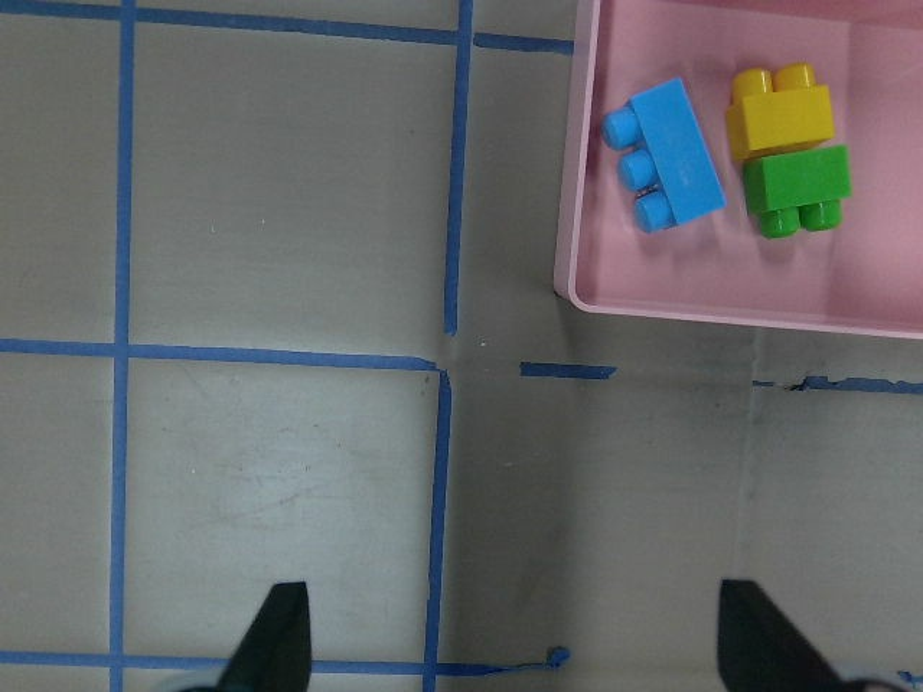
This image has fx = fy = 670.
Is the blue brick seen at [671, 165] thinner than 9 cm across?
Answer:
Yes
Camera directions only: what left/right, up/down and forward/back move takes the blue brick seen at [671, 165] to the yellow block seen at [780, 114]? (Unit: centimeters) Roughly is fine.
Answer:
Right by 8 cm, up by 4 cm, back by 0 cm
